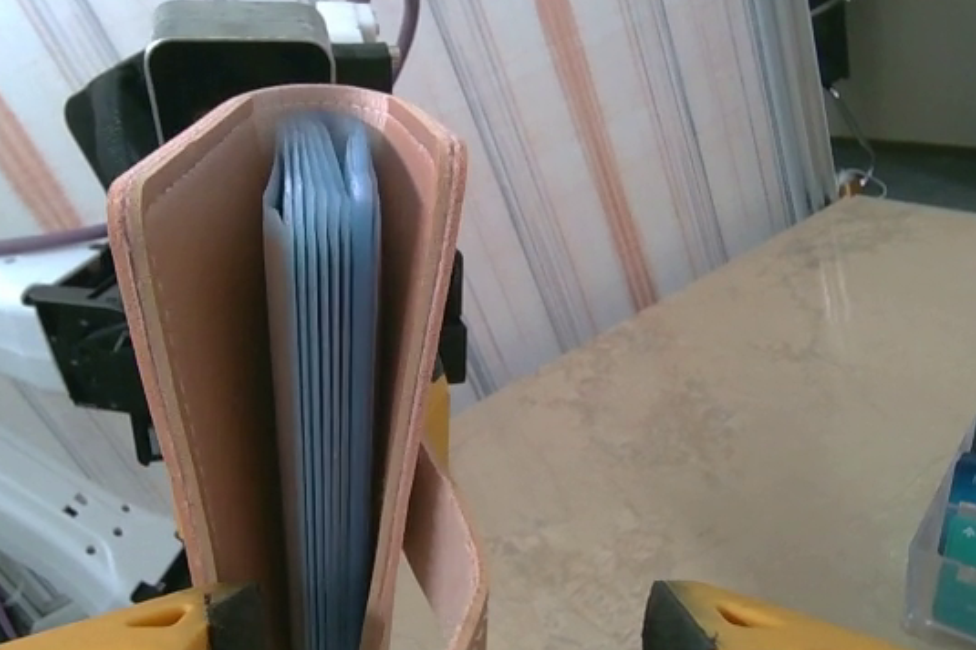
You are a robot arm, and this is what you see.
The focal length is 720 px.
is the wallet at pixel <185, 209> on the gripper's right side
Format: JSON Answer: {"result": false}
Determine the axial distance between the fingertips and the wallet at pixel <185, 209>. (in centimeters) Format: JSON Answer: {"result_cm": 0.8}
